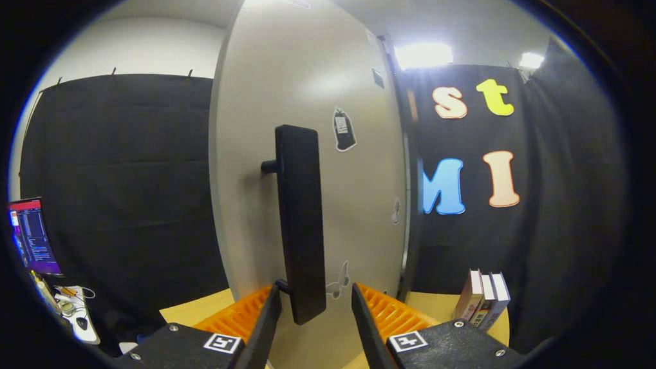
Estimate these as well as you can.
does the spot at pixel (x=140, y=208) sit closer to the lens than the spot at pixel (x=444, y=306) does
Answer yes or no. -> No
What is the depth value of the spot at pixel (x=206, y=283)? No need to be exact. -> 95 centimetres
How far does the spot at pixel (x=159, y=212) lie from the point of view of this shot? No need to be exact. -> 82 centimetres
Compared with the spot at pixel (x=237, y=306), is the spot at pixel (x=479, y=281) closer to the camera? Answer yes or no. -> No
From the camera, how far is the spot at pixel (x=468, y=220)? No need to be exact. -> 81 centimetres
